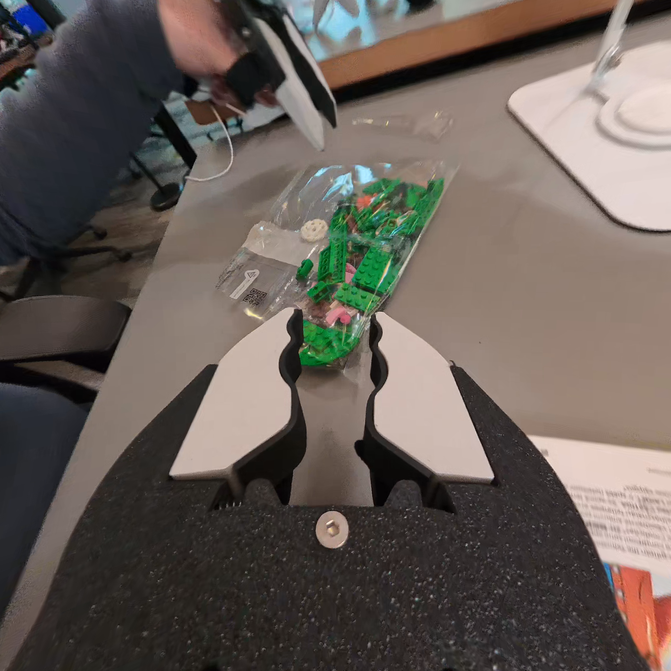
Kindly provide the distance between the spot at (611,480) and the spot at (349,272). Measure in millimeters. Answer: 201
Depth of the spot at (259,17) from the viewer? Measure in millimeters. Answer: 213
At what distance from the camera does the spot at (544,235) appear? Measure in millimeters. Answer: 219
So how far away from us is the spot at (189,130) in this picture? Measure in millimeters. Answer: 1596
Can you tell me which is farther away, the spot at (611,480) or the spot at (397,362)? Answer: spot at (611,480)
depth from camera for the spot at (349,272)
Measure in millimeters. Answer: 234
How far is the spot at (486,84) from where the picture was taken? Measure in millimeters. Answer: 329
